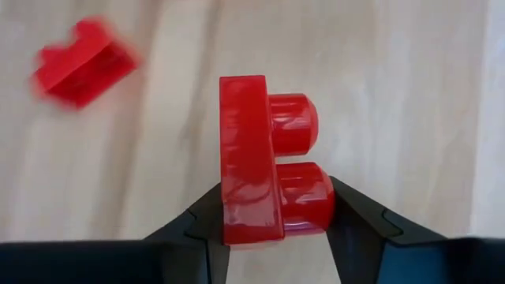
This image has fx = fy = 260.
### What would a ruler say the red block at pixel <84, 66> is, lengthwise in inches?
2.4

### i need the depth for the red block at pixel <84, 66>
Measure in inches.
6.8

